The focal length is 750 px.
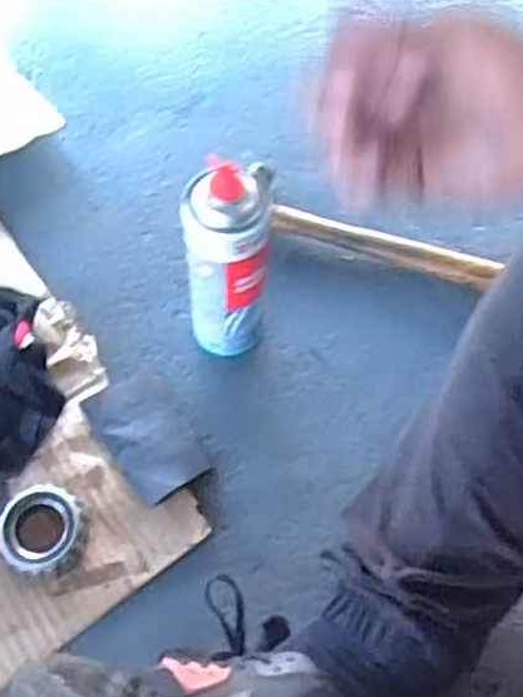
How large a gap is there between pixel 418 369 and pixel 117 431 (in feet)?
0.90

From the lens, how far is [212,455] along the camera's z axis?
650mm

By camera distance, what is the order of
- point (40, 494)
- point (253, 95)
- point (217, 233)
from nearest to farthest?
point (217, 233) < point (40, 494) < point (253, 95)

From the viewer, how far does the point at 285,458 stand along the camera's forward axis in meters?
0.66

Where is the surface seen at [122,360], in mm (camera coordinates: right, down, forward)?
(-128, 10, 692)

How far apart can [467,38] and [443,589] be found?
34.0 centimetres

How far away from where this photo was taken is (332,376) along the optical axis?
697mm

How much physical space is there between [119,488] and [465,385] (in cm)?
29.1

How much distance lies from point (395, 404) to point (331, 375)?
62mm

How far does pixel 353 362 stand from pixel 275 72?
1.251ft

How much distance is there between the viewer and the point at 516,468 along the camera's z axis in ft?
1.62

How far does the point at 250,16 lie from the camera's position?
91.6cm

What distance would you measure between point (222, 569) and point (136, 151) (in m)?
0.46

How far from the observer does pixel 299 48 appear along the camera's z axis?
88.2 cm

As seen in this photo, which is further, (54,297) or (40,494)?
(54,297)

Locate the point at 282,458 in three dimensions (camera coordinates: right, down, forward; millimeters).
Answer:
(17, 92, 658)

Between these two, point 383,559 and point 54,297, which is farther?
point 54,297

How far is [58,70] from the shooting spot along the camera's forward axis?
0.86 metres

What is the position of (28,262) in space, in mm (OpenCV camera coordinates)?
(-231, -85, 729)

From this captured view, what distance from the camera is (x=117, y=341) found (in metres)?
0.70

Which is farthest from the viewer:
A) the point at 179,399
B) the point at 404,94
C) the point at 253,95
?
the point at 253,95

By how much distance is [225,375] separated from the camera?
69.4cm

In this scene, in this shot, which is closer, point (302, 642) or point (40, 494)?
point (302, 642)
